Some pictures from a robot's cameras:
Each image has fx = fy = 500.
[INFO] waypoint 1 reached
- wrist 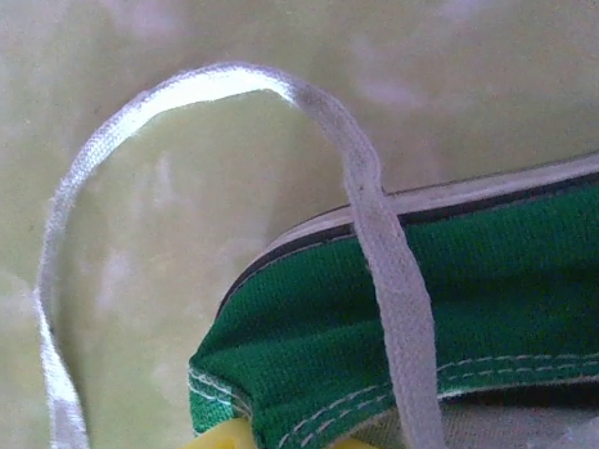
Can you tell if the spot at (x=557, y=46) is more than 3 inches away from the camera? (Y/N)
Y
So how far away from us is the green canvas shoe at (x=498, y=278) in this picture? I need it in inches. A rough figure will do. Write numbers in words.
four inches
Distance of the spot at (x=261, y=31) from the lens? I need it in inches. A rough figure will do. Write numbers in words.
five inches
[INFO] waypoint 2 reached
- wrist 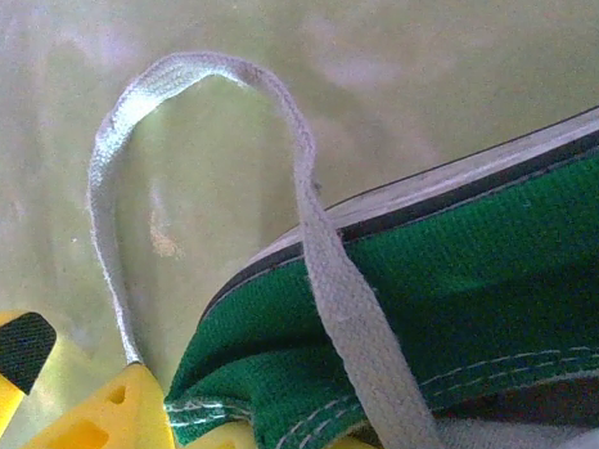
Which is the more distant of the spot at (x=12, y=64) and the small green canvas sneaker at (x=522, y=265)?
the spot at (x=12, y=64)
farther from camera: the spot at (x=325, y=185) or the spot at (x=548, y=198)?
the spot at (x=325, y=185)
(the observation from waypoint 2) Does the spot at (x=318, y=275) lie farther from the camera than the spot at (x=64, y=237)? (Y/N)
N
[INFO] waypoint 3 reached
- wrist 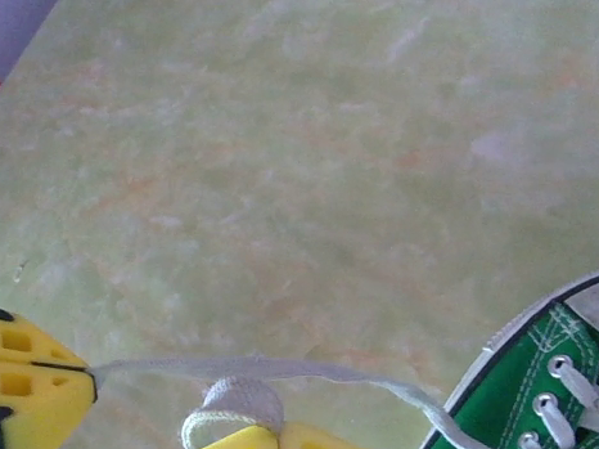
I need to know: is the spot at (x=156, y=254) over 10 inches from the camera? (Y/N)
Y
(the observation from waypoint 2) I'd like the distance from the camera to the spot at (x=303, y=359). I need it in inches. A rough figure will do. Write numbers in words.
three inches
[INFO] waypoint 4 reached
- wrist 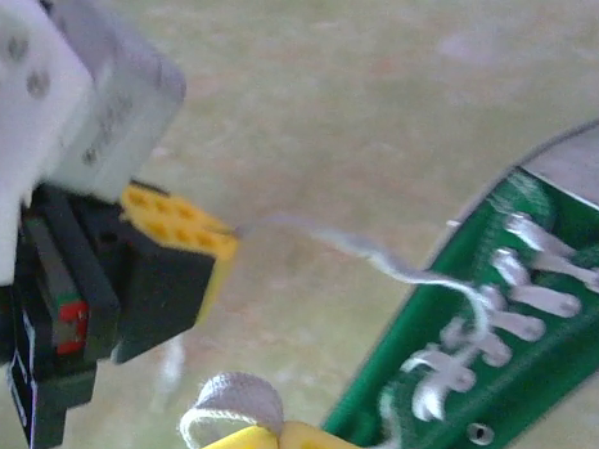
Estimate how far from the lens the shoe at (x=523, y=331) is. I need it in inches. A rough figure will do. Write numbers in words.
eight inches
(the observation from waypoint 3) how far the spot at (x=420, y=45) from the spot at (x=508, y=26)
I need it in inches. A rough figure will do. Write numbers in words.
two inches
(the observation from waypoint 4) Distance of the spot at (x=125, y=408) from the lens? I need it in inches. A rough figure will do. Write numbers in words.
twelve inches
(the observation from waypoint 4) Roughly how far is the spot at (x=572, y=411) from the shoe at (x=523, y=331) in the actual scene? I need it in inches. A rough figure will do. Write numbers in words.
two inches
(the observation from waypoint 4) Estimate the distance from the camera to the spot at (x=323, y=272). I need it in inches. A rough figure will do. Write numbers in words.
eleven inches
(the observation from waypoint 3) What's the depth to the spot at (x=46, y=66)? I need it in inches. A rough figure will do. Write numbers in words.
nineteen inches
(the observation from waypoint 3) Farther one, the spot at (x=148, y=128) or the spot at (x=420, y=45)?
the spot at (x=148, y=128)
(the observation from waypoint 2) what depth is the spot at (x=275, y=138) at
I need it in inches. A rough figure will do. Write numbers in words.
four inches
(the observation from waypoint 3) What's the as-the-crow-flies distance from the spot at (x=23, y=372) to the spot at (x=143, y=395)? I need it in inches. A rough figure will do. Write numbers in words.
seven inches
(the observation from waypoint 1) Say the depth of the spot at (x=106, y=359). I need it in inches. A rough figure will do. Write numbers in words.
six inches
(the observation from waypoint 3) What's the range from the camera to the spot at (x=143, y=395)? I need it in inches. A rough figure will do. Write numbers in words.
twelve inches
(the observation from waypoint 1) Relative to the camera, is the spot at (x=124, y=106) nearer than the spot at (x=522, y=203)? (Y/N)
N
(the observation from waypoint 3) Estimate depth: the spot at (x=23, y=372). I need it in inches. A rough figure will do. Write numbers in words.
six inches
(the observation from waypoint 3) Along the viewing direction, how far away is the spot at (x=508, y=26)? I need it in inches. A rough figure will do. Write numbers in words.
thirteen inches
